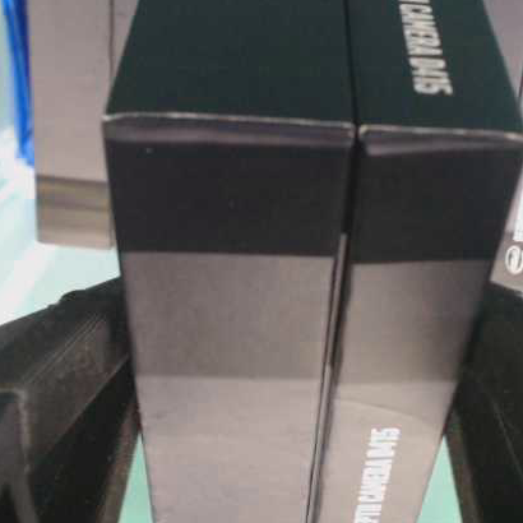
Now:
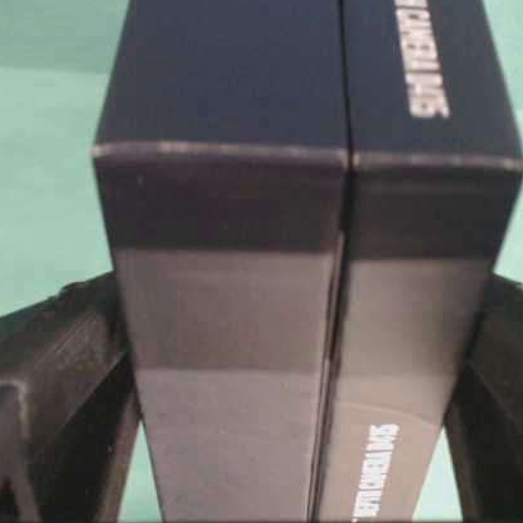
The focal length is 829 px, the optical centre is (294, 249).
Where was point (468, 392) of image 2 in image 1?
on the gripper
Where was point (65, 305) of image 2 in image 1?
on the gripper
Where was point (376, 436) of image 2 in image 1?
moved
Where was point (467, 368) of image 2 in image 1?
on the gripper
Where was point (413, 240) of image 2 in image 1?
moved
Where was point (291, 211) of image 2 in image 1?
moved
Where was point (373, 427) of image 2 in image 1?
moved
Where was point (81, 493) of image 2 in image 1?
on the gripper
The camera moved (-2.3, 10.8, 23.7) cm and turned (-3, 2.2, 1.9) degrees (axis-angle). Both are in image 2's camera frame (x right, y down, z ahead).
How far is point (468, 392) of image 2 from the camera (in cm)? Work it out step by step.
Match in image 1: it moves with the camera, so can't triangulate
Depth ~ 13.0 cm
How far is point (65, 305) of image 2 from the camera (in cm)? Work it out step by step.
Match in image 1: it moves with the camera, so can't triangulate
Depth ~ 12.1 cm
